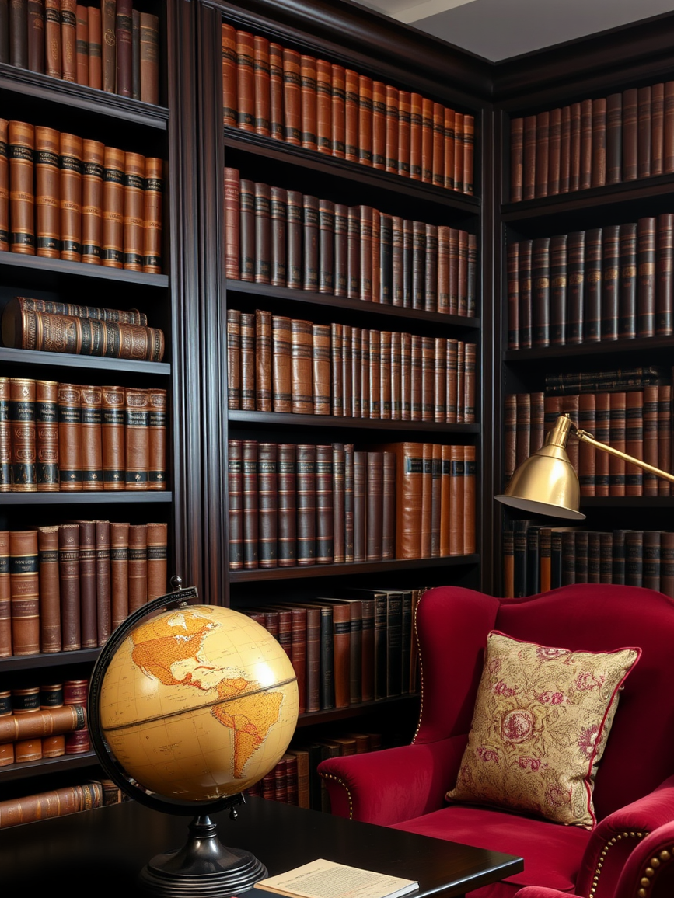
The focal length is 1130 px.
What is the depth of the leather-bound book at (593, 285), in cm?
372.7
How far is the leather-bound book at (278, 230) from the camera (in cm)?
333.8
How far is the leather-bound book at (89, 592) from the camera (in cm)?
294.9
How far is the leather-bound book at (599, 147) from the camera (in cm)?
368.0
